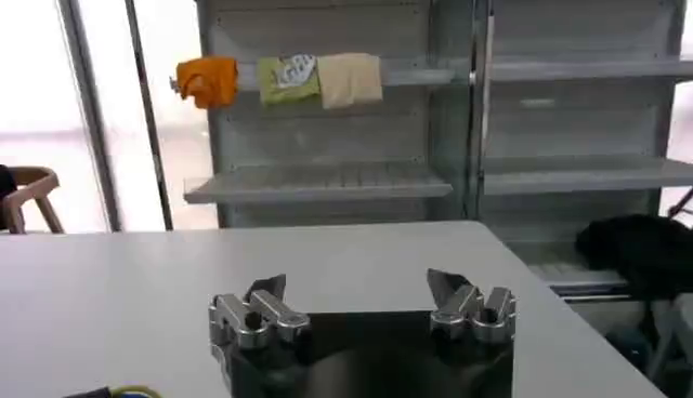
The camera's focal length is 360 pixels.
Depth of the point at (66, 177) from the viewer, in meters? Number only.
1.88
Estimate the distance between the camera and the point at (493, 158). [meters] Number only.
1.54
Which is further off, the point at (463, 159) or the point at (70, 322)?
point at (463, 159)
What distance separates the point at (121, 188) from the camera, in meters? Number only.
1.87
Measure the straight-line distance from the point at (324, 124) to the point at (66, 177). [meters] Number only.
1.45
